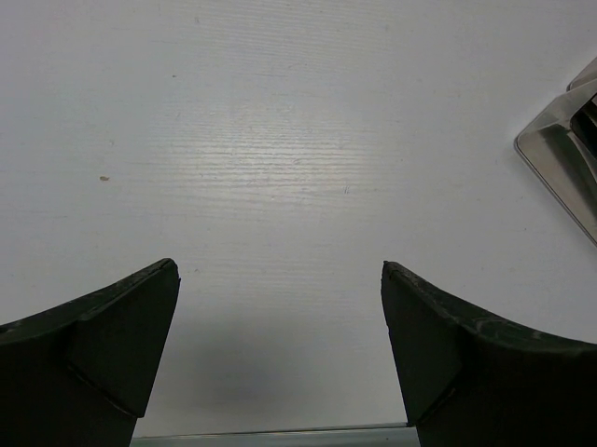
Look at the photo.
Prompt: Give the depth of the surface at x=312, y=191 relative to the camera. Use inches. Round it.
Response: 12 inches

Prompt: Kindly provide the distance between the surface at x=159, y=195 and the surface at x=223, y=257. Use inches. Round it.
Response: 3 inches

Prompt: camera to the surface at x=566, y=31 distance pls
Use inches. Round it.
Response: 14 inches

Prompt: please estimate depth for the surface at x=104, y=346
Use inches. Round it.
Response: 4 inches

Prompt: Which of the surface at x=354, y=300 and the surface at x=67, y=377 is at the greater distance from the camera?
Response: The surface at x=354, y=300

